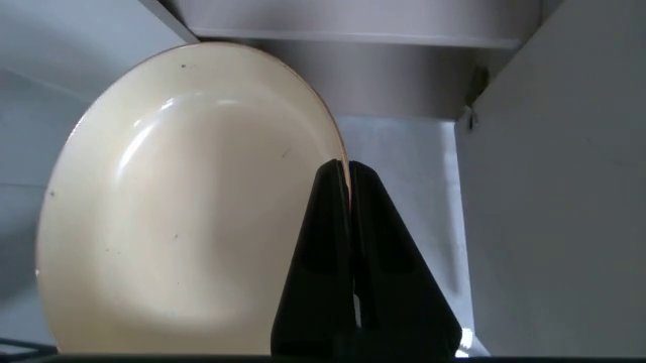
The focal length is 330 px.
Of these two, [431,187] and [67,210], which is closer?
[67,210]

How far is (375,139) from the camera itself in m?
0.73

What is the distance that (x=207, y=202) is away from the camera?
18.3 cm

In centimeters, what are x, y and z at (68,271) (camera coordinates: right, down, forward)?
(-13.0, 4.6, 16.7)

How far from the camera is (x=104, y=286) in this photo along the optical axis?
0.17m

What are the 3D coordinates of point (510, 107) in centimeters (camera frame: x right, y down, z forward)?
(20.4, -8.1, 36.1)

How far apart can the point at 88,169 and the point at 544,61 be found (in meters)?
0.36

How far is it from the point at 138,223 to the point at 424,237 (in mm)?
625

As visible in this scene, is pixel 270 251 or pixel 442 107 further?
pixel 442 107

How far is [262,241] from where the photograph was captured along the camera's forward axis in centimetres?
17.4

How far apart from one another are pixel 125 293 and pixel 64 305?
26mm

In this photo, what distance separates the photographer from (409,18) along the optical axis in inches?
14.71

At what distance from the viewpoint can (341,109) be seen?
663 millimetres

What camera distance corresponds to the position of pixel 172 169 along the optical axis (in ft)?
0.61

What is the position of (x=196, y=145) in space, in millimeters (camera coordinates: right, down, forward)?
(-72, -20, 186)

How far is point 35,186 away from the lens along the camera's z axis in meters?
0.65

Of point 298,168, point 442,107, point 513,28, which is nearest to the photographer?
point 298,168

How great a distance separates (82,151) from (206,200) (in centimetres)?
7.2

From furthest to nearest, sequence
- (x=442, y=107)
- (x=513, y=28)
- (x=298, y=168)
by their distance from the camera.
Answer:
1. (x=442, y=107)
2. (x=513, y=28)
3. (x=298, y=168)

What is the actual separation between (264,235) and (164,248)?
0.193 ft

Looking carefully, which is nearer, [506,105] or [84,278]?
[84,278]

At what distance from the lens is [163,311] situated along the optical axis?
175mm

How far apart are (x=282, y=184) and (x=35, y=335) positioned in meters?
0.84
